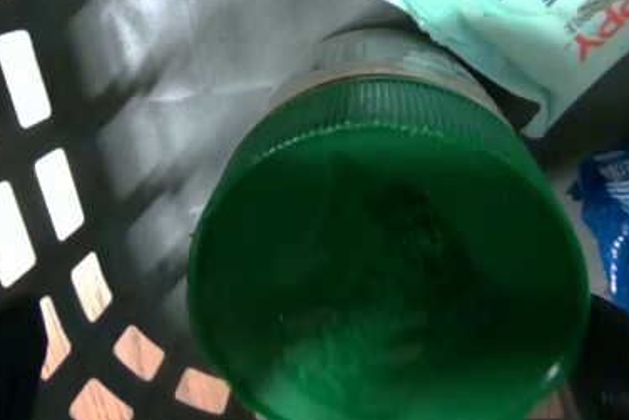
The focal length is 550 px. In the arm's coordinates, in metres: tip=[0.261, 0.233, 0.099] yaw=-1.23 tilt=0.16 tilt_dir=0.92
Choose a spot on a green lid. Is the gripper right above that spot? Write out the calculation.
Green lid: pixel (390, 295)
Going straight down, the gripper lands at: (294, 323)
Offset right in the image ≈ 0.016 m
Offset up in the image ≈ 0.009 m
Image right, in the arm's axes = (cos(yaw), sin(yaw)) = (cos(-1.23), sin(-1.23)) = (0.334, -0.942)
Image up, in the arm's axes = (-sin(yaw), cos(yaw)) = (0.942, 0.334)
Move = offset right × image right + offset up × image up = 0.016 × (0.334, -0.942) + 0.009 × (0.942, 0.334) = (0.014, -0.012) m
New position = tip + move = (0.261, 0.233) + (0.014, -0.012) = (0.275, 0.221) m
Length of the move = √(0.014² + (-0.012)²) = 0.018 m
Lined up (within 0.02 m)? 0.018 < 0.02, so yes
